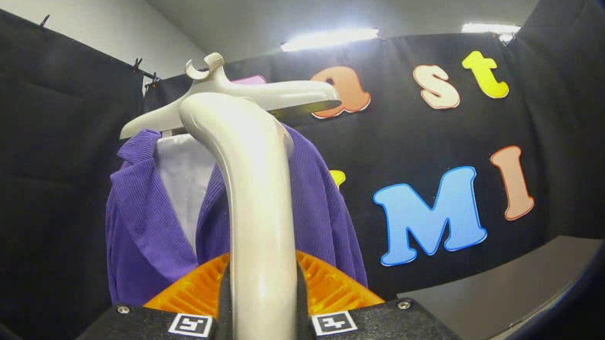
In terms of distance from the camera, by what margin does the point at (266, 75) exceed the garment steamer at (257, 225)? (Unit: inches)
34.0

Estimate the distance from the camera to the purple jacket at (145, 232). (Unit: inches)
10.4

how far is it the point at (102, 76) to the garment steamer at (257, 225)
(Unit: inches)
47.1

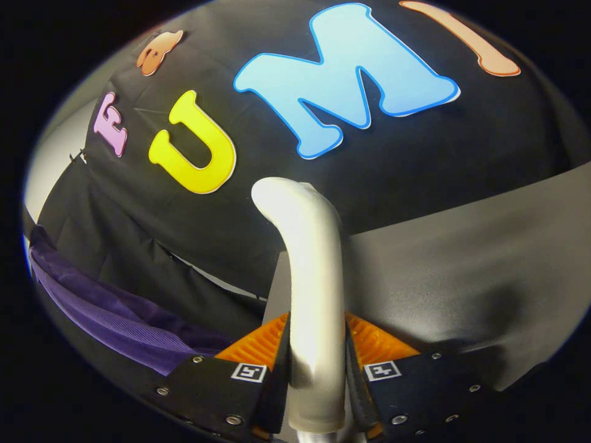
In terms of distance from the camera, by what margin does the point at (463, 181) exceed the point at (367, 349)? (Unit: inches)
10.0

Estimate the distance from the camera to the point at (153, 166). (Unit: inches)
22.0

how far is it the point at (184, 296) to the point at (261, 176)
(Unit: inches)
33.8

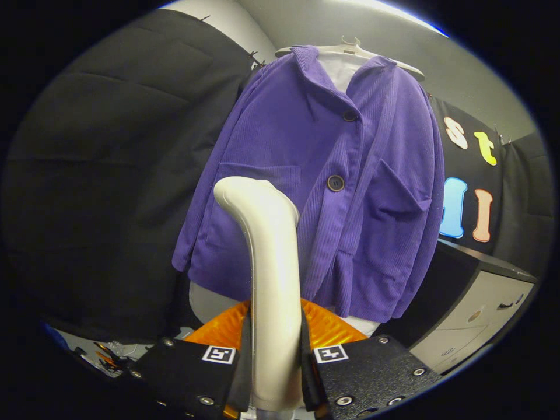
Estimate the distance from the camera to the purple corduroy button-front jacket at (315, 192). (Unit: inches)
8.9

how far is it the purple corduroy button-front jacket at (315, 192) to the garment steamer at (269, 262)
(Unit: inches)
5.2

